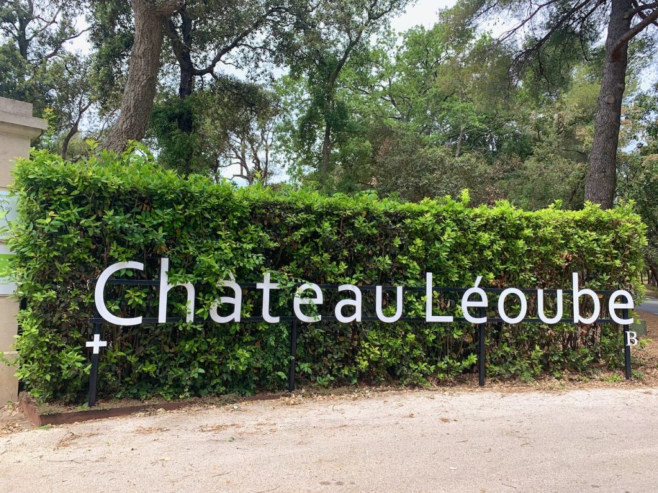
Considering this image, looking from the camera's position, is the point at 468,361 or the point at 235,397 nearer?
the point at 235,397

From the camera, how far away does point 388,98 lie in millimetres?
32781

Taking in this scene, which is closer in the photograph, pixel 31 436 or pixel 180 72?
pixel 31 436

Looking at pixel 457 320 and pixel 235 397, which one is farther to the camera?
pixel 457 320

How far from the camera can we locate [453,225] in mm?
5895

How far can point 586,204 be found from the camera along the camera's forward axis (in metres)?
6.97

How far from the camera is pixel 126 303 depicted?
15.3 ft

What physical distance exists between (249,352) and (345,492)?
2.28 meters

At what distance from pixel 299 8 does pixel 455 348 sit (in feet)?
48.1

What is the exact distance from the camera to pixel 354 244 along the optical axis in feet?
18.4

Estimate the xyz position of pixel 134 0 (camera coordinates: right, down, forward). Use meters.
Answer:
(-4.75, -6.02, 10.98)

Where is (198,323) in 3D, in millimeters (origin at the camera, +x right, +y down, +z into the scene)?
(-1430, 840, 4918)

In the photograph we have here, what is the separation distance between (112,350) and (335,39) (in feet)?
58.5

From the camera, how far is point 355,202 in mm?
5590

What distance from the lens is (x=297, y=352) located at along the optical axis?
5395 mm

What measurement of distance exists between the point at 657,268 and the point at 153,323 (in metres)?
30.4

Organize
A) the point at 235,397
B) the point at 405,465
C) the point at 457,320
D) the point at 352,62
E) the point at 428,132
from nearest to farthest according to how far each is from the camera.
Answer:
the point at 405,465 < the point at 235,397 < the point at 457,320 < the point at 352,62 < the point at 428,132

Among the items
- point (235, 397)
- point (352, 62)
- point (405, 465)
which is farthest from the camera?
point (352, 62)

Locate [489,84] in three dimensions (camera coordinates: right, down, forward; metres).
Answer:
(4.54, -4.57, 12.67)

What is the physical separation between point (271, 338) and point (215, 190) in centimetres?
180

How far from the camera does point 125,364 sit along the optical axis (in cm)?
475

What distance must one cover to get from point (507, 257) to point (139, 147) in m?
4.95

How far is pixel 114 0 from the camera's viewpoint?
50.5 feet
